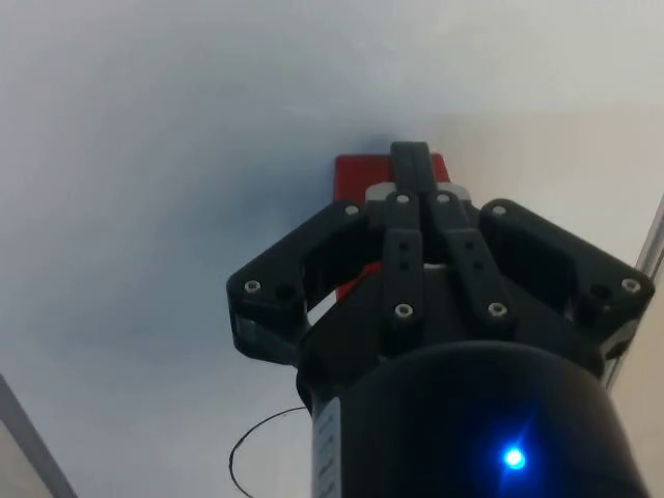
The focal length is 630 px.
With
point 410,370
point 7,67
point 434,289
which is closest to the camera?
point 410,370

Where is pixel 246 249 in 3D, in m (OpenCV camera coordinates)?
(-0.044, -0.005, 0.319)

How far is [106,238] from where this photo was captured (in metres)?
0.310

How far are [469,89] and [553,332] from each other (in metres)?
0.156

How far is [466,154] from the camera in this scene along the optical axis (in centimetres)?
28.6

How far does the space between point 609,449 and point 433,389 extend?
0.096 ft

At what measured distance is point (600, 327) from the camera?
0.148 metres

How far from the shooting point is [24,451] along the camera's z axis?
17.32 inches

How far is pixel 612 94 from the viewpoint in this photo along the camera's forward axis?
269mm

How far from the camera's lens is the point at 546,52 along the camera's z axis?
25.4 centimetres

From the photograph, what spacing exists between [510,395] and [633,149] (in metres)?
0.221

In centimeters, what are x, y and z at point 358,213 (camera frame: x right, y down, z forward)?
(0.7, -1.4, 18.5)

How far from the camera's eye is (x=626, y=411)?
0.444m

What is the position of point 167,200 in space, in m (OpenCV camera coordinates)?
(-0.078, -0.028, 0.296)

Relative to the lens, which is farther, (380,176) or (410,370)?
(380,176)

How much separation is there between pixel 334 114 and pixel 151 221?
10.4 centimetres

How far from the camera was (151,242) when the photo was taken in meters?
0.313

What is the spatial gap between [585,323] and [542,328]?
2.2 cm

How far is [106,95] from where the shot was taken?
258mm

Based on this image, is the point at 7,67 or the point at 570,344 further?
the point at 7,67

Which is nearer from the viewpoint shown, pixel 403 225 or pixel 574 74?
pixel 403 225

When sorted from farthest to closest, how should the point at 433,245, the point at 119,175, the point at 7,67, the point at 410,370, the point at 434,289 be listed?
1. the point at 119,175
2. the point at 7,67
3. the point at 433,245
4. the point at 434,289
5. the point at 410,370

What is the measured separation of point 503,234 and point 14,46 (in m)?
0.195
